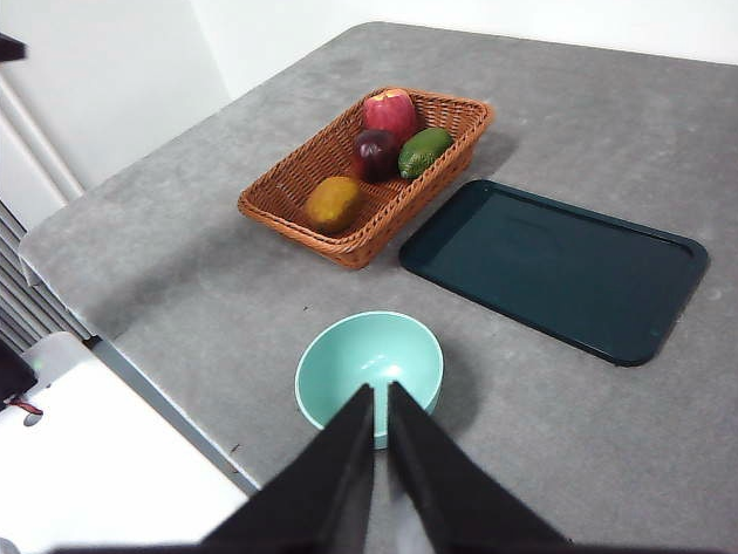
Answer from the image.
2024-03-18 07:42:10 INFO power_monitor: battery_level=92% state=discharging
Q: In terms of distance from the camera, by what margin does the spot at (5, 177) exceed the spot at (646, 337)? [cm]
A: Estimated 71.9 centimeters.
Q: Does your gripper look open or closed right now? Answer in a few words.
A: Mostly closed
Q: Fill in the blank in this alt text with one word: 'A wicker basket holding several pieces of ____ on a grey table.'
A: fruit
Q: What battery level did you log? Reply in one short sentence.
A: The logged battery level was 92%.
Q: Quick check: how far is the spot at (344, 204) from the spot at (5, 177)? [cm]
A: I'd say 97.2 centimeters.
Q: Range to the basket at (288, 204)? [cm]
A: The depth is 65.5 centimeters.
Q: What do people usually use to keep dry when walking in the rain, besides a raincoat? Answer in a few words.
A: An umbrella
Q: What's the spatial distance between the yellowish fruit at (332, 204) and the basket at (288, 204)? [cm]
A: Approximately 10.7 centimeters.
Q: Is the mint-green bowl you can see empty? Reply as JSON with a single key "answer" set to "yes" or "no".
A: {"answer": "yes"}
